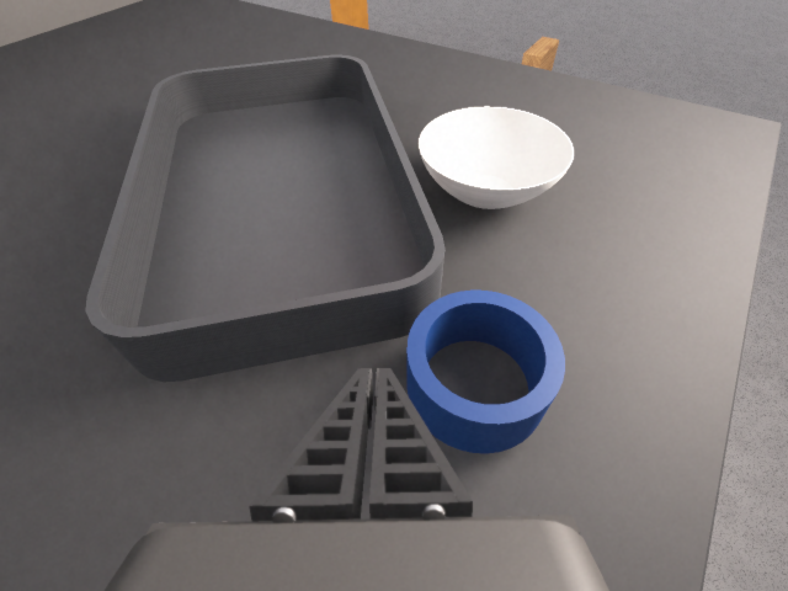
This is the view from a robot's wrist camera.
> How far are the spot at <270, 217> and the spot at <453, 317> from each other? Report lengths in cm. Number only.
22.4
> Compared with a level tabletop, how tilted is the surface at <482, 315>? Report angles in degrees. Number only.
90
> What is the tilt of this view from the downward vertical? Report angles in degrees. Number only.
40
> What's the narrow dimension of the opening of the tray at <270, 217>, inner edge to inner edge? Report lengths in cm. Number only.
23.9
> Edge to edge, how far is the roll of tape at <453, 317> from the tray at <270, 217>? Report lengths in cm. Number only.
1.3
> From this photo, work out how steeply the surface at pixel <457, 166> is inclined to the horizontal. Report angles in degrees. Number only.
41
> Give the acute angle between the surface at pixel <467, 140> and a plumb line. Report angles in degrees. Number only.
40
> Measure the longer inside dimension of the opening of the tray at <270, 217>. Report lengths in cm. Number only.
39.4
